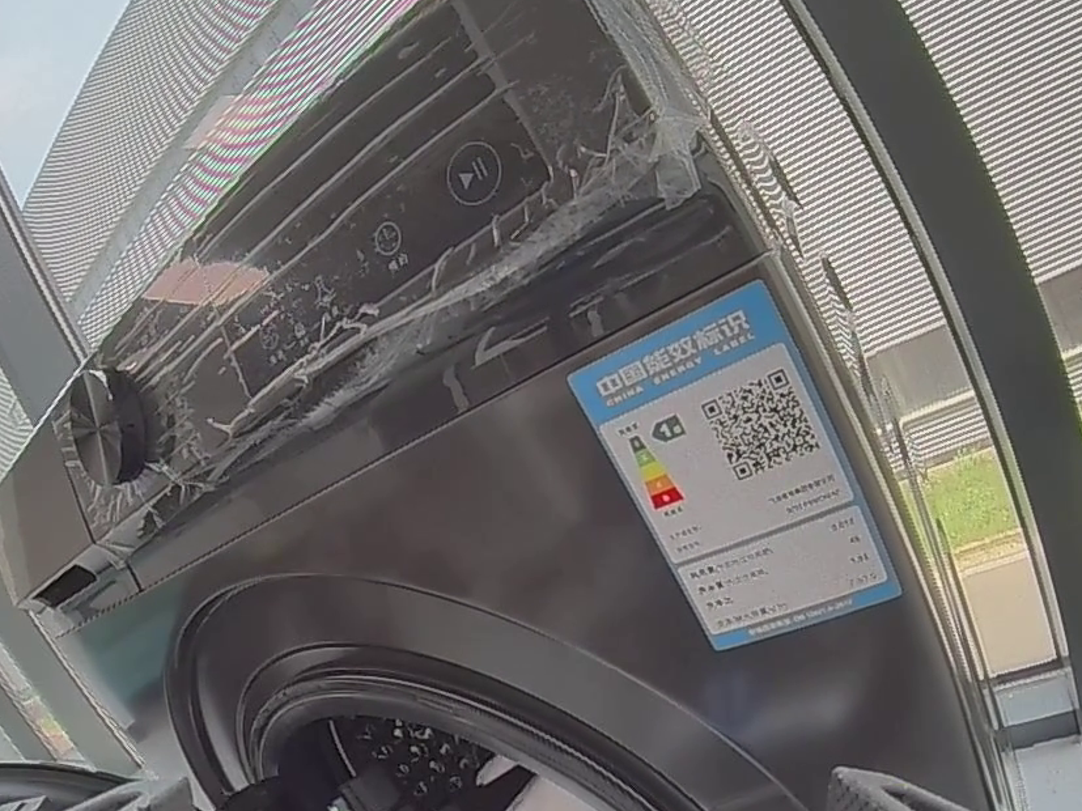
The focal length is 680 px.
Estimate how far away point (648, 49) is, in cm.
17.0
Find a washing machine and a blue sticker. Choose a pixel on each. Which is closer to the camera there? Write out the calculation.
Washing machine: pixel (474, 449), depth ≈ 23.6 cm
Blue sticker: pixel (709, 414), depth ≈ 19.6 cm
Depths: 19.6 < 23.6
Answer: blue sticker
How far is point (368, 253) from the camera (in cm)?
21.6
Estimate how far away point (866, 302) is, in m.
0.575
